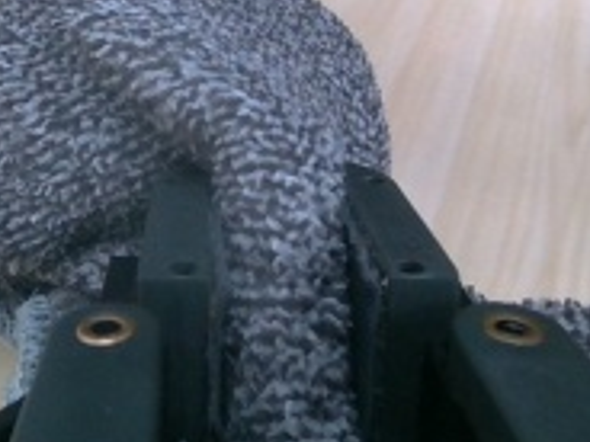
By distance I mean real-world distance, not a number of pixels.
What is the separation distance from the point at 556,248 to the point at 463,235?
32mm

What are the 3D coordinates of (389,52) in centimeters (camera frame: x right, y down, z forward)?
(3.5, -6.4, 26.7)

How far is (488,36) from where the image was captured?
11.64 inches

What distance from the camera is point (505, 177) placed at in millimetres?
244

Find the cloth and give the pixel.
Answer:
[165,97]

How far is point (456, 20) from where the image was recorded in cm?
29.7

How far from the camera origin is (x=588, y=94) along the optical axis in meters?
0.292

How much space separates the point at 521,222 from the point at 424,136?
0.042m

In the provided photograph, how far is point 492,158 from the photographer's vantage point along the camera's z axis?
0.248 m

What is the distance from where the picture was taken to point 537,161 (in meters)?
0.255

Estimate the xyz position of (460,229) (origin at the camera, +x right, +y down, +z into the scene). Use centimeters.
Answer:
(5.0, 0.2, 22.2)

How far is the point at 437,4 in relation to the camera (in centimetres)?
29.9

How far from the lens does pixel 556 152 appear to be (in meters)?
0.262
